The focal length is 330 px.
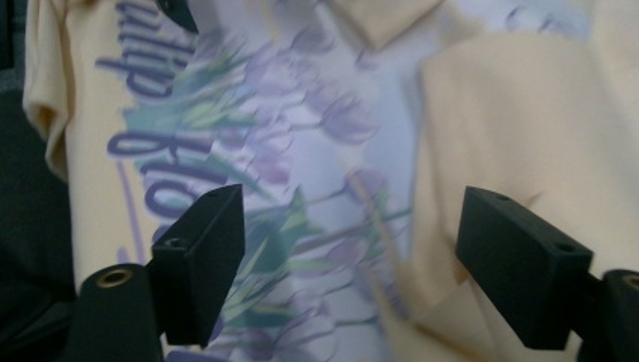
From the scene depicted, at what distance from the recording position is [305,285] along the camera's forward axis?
11.6cm

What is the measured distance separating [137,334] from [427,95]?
140 mm

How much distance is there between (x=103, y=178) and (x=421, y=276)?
0.415ft

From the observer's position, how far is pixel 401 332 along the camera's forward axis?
11.2 centimetres

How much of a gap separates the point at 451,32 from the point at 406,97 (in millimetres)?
48

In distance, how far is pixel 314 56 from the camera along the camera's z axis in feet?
0.51

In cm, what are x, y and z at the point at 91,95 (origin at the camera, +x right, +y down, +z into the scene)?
(-9.8, -3.7, 14.0)

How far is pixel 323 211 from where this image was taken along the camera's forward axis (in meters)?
0.13

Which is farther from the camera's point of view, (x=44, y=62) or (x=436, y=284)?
(x=44, y=62)

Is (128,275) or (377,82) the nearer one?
(128,275)

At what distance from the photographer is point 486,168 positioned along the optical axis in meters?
0.13

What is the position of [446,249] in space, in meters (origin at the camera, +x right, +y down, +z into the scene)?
(0.048, 0.026, 0.123)

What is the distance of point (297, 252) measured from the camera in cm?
12.0

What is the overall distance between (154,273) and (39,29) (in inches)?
6.08

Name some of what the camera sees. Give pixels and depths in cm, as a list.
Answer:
- tulips (317, 113): 14.3 cm

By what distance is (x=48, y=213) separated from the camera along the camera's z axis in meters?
0.27

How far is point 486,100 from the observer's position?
0.474 feet

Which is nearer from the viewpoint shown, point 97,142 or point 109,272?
point 109,272
